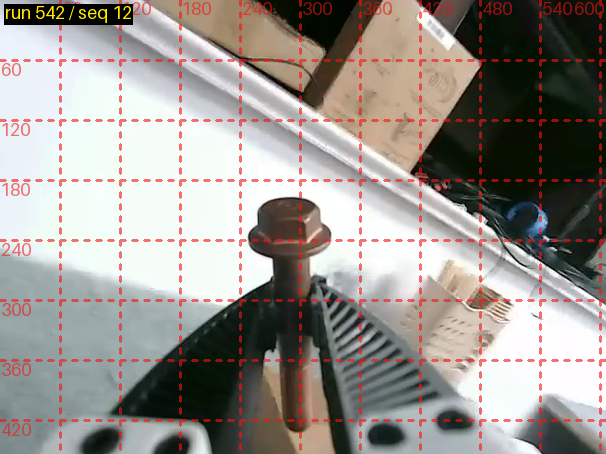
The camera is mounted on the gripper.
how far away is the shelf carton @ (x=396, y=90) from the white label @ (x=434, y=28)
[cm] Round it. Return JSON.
{"value_cm": 9}
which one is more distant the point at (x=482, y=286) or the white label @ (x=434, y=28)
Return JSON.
{"value": "point at (x=482, y=286)"}
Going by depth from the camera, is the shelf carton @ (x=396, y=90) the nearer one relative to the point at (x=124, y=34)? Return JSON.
{"value": false}
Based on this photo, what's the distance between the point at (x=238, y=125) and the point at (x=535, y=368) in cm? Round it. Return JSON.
{"value_cm": 81}
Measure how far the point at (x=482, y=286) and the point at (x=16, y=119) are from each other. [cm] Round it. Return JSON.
{"value_cm": 62}
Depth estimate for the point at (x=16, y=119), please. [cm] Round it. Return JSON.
{"value_cm": 37}
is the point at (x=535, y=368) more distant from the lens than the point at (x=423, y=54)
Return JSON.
{"value": true}
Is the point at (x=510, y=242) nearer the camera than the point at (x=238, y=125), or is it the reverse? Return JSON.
{"value": "point at (x=238, y=125)"}
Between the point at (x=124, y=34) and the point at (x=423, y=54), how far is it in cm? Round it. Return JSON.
{"value_cm": 34}
